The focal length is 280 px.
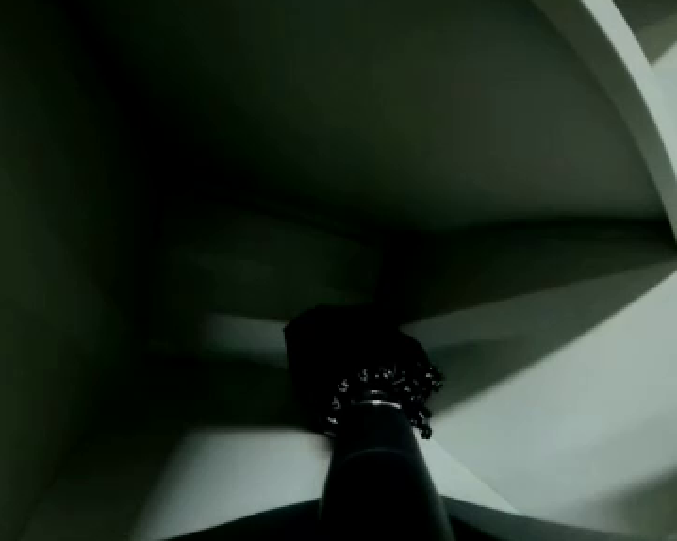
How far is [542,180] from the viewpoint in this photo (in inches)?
4.89

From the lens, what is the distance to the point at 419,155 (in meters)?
0.147

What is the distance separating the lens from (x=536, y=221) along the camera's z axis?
178mm

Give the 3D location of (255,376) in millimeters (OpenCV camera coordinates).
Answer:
(-99, 119, 309)

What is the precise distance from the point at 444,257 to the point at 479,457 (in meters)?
0.193

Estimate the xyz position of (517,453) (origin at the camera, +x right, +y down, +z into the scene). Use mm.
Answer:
(126, 123, 148)

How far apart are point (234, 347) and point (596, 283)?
35.4 cm

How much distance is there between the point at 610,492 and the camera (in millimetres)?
85

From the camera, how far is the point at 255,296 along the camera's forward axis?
0.335m

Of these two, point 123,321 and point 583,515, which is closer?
point 583,515

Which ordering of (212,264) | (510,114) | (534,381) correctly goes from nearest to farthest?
(510,114), (534,381), (212,264)

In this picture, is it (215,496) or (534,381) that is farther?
(534,381)

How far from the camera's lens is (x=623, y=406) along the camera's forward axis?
0.100 meters

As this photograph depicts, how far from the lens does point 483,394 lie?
0.193 metres

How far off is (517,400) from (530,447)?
0.035m

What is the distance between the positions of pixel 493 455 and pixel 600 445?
0.083 metres

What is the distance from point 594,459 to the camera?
0.334 feet

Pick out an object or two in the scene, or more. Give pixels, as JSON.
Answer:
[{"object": "dark folded umbrella", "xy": [379, 479]}]
